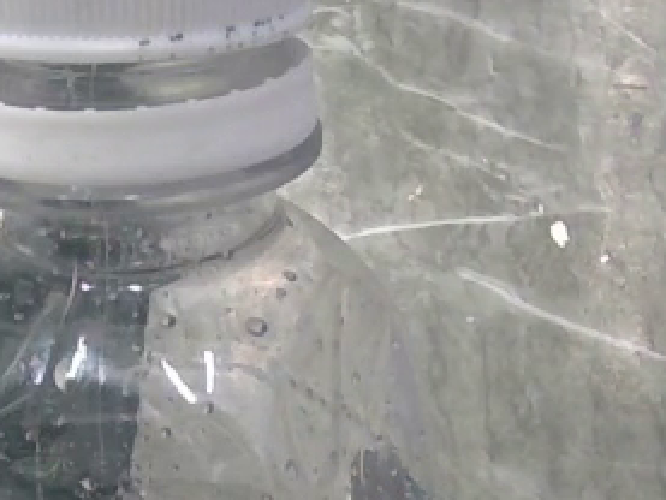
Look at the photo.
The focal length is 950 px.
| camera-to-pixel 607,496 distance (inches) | 11.2 |
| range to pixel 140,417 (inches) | 2.8 |
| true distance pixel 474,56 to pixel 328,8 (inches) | 2.1 |
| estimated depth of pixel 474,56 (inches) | 13.0 |
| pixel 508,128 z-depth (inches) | 12.6 |
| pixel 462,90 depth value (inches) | 12.9 |
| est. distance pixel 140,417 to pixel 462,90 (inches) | 10.7 |
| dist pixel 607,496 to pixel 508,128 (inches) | 4.7 |
